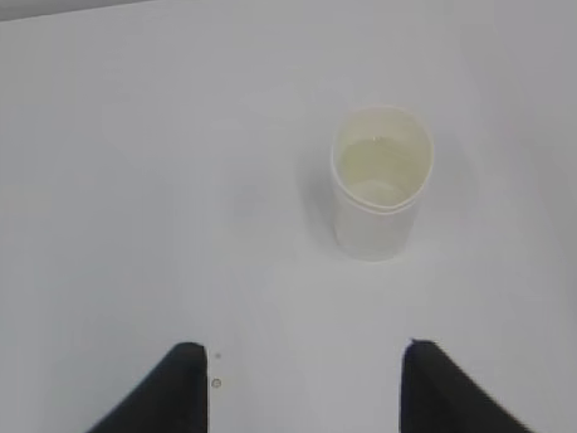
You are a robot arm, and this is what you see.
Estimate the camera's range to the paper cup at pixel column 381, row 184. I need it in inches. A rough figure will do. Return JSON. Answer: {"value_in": 17}
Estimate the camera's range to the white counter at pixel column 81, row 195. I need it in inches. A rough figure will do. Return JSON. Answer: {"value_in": 19}
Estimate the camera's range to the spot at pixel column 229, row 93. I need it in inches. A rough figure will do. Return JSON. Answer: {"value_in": 21}
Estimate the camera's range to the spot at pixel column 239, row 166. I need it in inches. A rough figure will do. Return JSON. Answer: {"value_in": 19}
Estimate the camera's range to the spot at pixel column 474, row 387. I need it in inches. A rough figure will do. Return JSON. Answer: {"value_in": 4}
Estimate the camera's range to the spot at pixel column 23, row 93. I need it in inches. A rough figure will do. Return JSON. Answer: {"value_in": 21}
